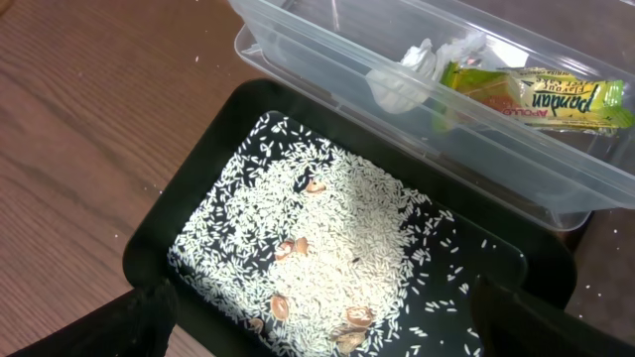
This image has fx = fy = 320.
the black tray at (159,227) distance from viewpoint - 10.1 inches
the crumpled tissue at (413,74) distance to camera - 6.9 inches
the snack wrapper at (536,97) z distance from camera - 9.8 inches
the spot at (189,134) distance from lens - 11.9 inches
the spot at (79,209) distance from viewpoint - 11.8 inches
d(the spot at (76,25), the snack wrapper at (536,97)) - 18.2 inches
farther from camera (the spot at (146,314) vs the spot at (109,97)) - the spot at (109,97)
